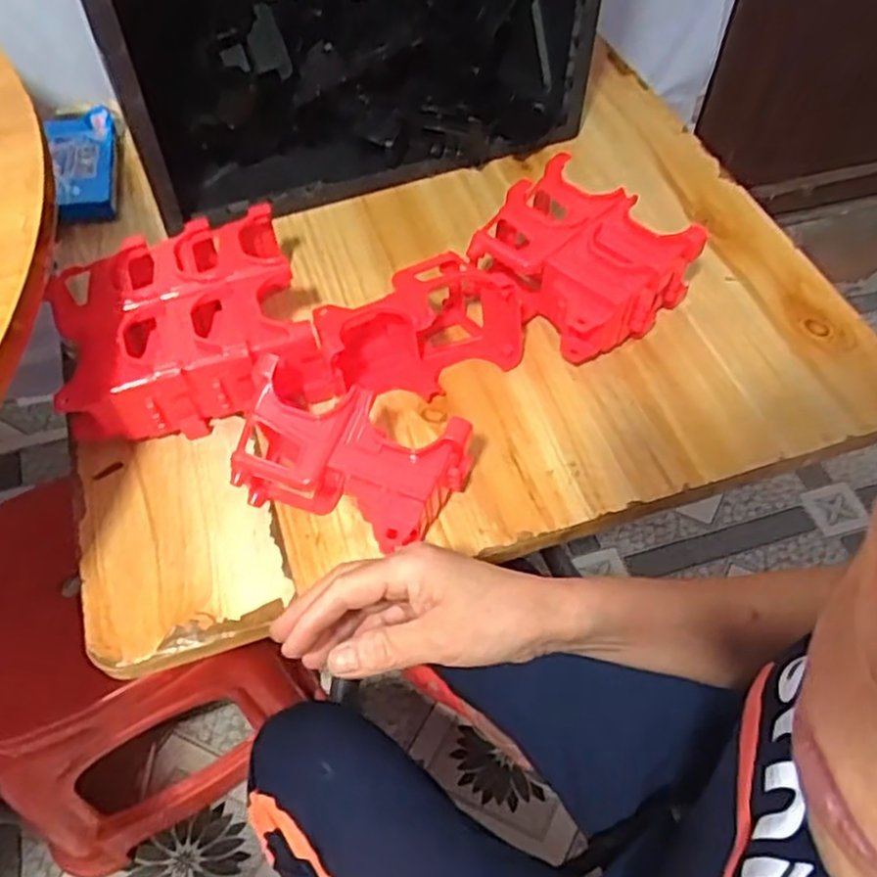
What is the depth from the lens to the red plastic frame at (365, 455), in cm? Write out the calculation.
Edges: (245, 418), (461, 490)
Real size parallel to the image plane ≈ 15.2 cm
Size in the image = √((461 − 245)² + (490 − 418)²) = 228 px
Focal length ≈ 760 px
Distance = focal length × real size ÷ size in the image = 760 × 15.2 ÷ 228 = 50.7 cm
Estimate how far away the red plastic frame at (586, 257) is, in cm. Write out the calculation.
Edges: (513, 185), (653, 325)
Real size parallel to the image plane ≈ 16.4 cm
Size in the image = √((653 − 513)² + (325 − 185)²) = 198 px
Distance = focal length × real size ÷ size in the image = 760 × 16.4 ÷ 198 = 62.9 cm
